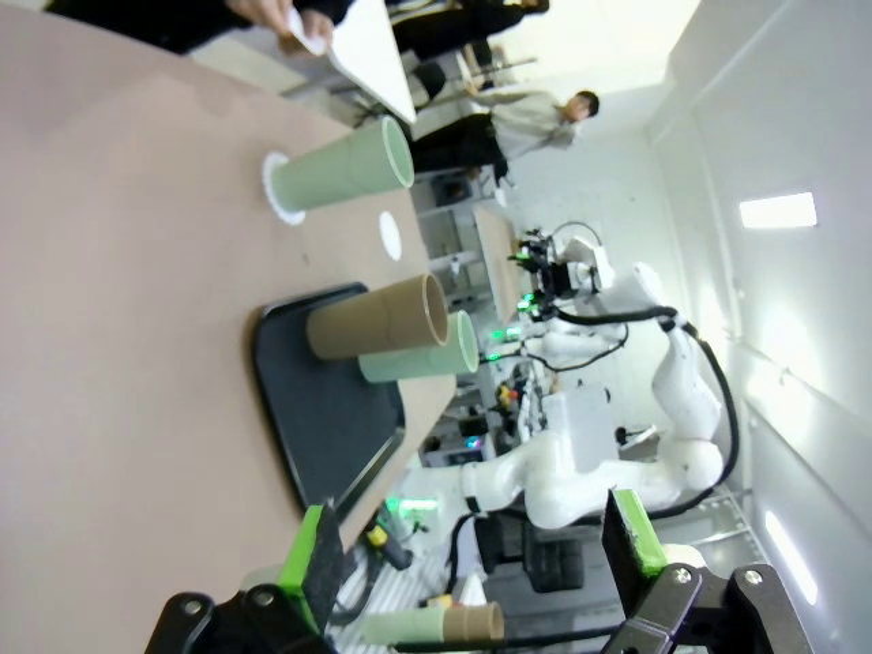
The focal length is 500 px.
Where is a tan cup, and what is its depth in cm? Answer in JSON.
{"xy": [401, 316], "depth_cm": 54.6}
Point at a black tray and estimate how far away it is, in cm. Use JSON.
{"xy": [337, 423], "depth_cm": 62.0}
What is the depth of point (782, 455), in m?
3.068
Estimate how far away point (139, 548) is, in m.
0.296
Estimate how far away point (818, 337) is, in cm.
247.1
